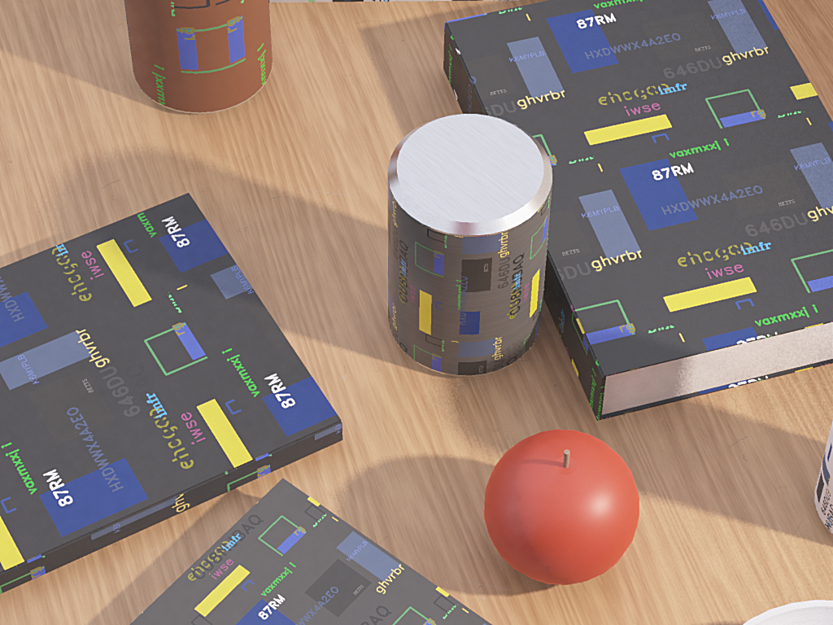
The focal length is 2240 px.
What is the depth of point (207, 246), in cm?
109.8
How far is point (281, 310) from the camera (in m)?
1.09
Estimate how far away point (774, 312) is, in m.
1.05
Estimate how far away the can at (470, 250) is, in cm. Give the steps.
True size ≈ 12.6 cm
Edges: (470, 114), (470, 376)
Size in pixels = 376 − 114 = 262 px
Distance from the camera = focal length × true size ÷ size in pixels = 2240 × 12.6 ÷ 262 = 107.7 cm
